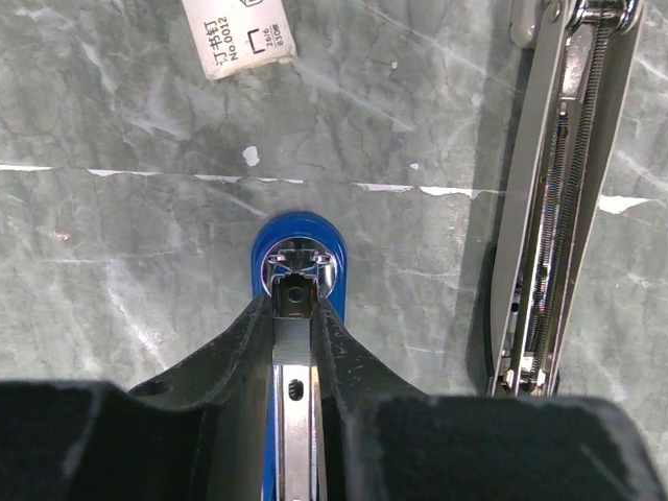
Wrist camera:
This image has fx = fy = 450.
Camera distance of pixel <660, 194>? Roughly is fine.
The depth is 18 cm.
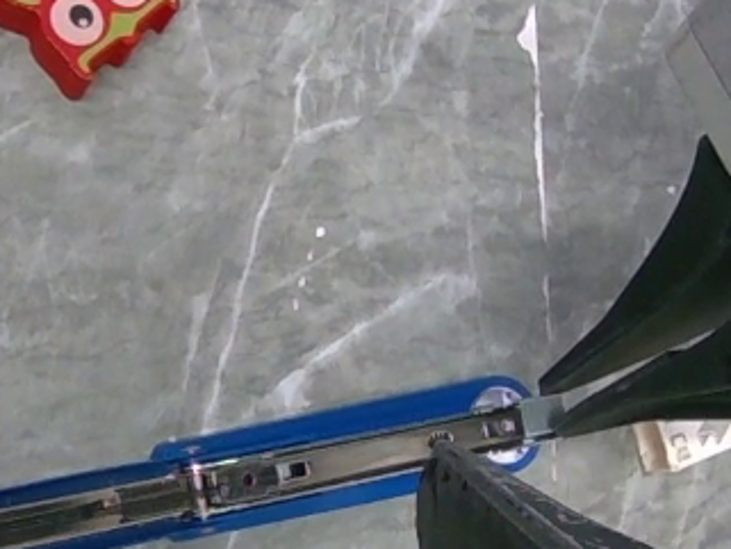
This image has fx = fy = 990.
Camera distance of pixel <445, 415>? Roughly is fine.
The depth is 36 cm.
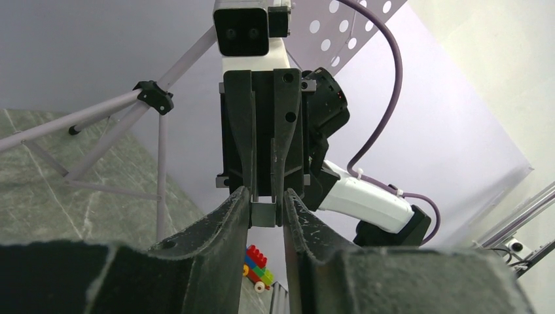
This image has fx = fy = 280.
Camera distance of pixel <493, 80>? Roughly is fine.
The depth is 87 cm.
